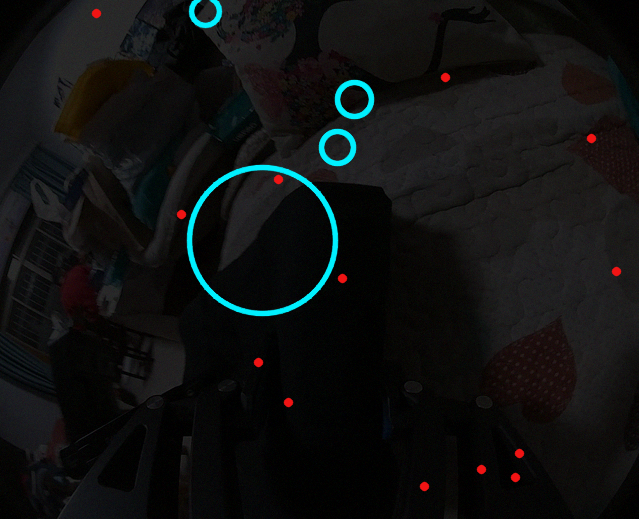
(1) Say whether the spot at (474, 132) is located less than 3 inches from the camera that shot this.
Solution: no
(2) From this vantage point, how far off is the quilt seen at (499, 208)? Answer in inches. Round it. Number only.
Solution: 5
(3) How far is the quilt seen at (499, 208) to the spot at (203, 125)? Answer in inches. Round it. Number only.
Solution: 29
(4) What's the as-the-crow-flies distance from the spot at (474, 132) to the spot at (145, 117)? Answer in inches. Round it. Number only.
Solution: 31
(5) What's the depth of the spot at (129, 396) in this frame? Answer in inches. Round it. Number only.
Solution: 66
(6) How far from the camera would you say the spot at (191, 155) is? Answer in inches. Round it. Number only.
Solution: 16
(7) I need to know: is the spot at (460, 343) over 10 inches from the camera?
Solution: no
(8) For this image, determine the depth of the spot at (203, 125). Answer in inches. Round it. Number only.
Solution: 22
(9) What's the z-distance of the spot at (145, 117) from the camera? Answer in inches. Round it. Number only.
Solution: 18
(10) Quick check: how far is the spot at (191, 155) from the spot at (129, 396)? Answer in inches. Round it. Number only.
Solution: 97
